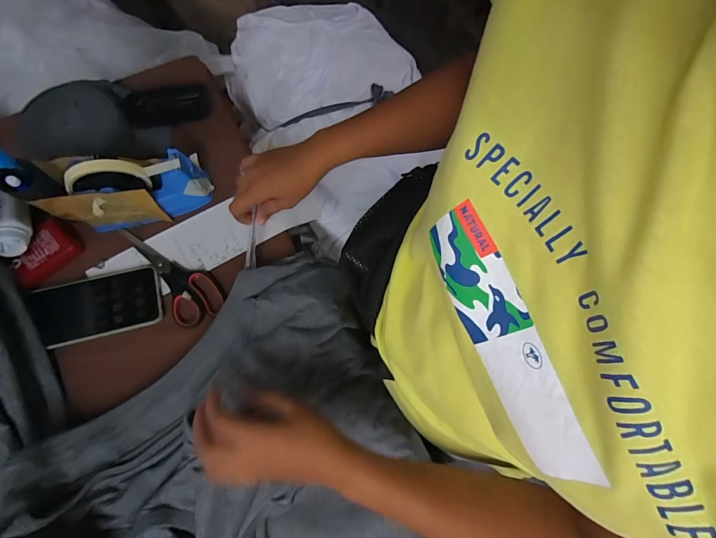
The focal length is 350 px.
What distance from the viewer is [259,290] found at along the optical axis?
440 mm

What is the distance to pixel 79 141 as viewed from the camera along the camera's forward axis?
46.3 centimetres

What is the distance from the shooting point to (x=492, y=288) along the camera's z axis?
0.196 metres

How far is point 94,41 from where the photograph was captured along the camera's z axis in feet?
2.015

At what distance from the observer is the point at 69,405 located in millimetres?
428

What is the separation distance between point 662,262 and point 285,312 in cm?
37.0

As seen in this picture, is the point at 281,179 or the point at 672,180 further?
the point at 281,179

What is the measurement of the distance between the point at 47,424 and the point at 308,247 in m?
0.440

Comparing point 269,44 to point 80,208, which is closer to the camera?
point 80,208

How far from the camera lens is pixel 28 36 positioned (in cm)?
55.8

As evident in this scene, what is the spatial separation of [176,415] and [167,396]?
0.026 meters

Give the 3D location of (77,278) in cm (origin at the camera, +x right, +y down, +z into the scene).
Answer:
(-37.1, 1.3, 46.0)

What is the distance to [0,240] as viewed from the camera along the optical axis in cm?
40.7

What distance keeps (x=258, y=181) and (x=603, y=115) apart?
13.39 inches

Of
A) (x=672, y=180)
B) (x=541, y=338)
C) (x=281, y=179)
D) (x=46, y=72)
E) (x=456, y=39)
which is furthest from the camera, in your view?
(x=456, y=39)

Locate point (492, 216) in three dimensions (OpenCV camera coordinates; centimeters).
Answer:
(7.3, -2.8, 19.1)

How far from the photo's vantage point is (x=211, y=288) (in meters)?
0.458

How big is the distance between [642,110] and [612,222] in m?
0.042

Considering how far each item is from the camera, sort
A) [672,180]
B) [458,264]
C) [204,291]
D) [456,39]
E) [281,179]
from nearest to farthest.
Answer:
[672,180]
[458,264]
[281,179]
[204,291]
[456,39]

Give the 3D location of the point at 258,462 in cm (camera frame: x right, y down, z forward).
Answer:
(-8.2, 16.1, 29.1)

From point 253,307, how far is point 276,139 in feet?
1.230

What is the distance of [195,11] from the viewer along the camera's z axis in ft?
3.543

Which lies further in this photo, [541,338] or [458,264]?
[458,264]
